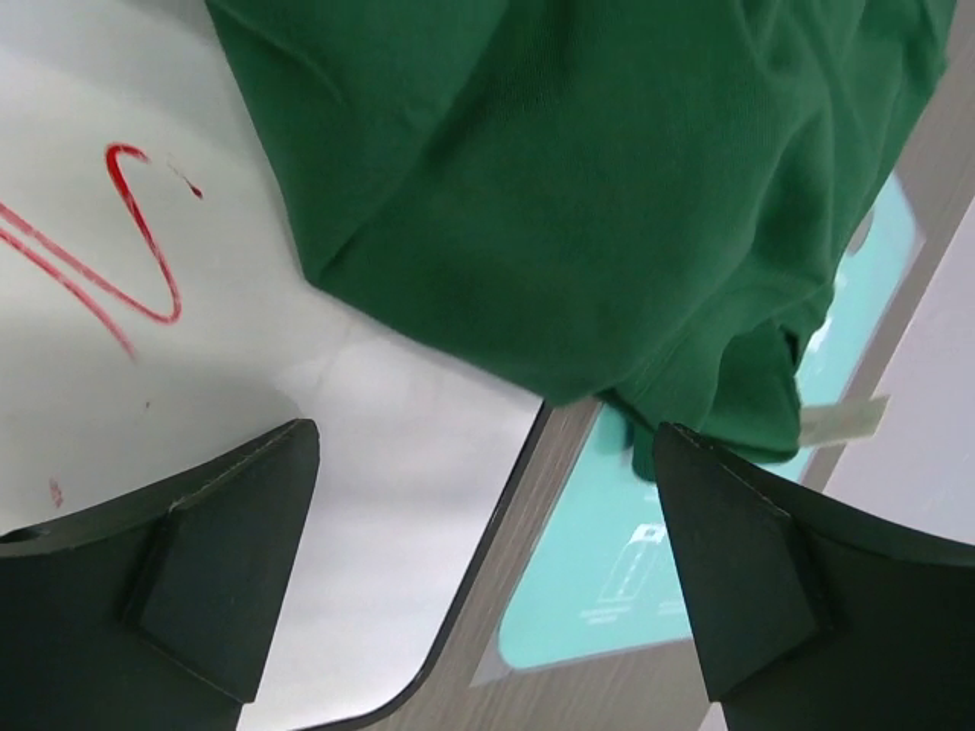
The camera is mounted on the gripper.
Operator: aim check on the whiteboard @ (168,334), tolerance 4 centimeters
Robot: no
Operator: Left or right: which way must the jaws travel to line up with the green cloth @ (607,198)?
Robot: right
Operator: Tell me how much farther the gripper must advance to line up with the green cloth.
Robot: about 4.2 centimeters
